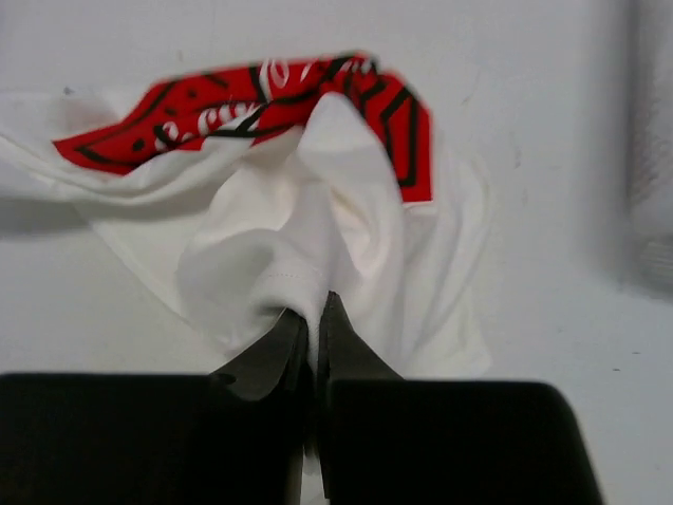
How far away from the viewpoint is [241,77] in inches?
12.52

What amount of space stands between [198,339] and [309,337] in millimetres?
247

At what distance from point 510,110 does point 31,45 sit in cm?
43.6

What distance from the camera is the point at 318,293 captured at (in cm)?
13.8

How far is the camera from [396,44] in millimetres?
374

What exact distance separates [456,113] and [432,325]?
185 mm

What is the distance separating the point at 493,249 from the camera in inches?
13.22

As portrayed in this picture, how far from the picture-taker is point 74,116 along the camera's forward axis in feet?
1.106

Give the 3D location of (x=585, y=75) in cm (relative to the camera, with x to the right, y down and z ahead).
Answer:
(22.3, -15.8, 36.8)

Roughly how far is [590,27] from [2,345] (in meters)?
0.572

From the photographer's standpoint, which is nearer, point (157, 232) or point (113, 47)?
point (157, 232)

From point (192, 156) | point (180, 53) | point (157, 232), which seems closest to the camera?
point (192, 156)

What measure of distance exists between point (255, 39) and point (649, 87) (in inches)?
13.22

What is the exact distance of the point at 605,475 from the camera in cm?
30.3

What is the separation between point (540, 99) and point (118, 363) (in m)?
0.416

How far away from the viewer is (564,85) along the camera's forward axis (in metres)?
0.366

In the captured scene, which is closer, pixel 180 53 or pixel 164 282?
pixel 164 282

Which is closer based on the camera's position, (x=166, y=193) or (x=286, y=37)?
(x=166, y=193)

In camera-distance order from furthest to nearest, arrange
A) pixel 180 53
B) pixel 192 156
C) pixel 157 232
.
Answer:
pixel 180 53, pixel 157 232, pixel 192 156

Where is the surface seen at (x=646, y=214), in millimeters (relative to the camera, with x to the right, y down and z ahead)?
(245, -30, 324)

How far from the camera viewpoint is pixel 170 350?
1.052 ft

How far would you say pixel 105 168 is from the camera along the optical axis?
31.9cm

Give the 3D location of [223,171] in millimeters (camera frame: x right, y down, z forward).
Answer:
(-84, -60, 308)
